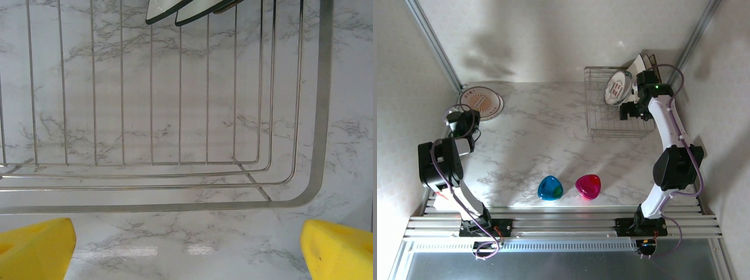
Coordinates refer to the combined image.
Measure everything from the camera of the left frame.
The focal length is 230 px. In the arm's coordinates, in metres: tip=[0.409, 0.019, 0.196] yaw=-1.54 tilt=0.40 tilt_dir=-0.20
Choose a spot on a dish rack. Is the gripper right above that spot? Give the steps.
Dish rack: pixel (315, 146)
Where the gripper would land: (173, 165)
Gap right in the image ~ 0.108 m
Gap up in the image ~ 0.030 m
Image right, in the arm's axes = (cos(yaw), sin(yaw)) = (cos(-1.54), sin(-1.54)) = (0.031, -1.000)
Image up, in the arm's axes = (-sin(yaw), cos(yaw)) = (1.000, 0.031)
Move = gap right * image right + gap up * image up = 0.108 * (0.031, -1.000) + 0.030 * (1.000, 0.031) = (0.033, -0.107) m
New position = tip + move = (0.409, 0.019) + (0.033, -0.107) = (0.442, -0.088) m
Length of the move = sqrt(0.033**2 + (-0.107)**2) = 0.112 m
Lined up (within 0.02 m)? 0.112 >= 0.02, so no
